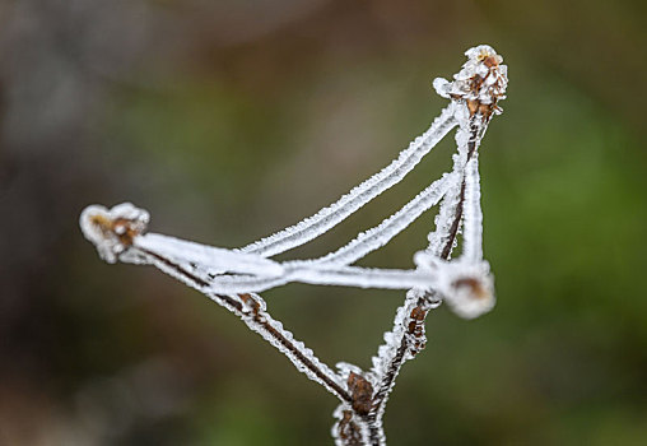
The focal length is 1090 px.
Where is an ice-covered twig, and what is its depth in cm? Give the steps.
Location: (248, 307)
Endpoints: (85, 208), (350, 396)
Apparent span = sqrt((350 - 85)**2 + (396 - 208)**2) = 325 px
Physical span ~ 2.5 cm
Depth = focal length * physical span / apparent span = 1090 * 2.5 / 325 = 8.4 cm
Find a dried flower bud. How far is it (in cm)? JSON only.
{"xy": [461, 284], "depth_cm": 7.3}
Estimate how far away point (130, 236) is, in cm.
8.3
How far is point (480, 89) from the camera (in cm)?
9.0
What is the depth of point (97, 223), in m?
0.082
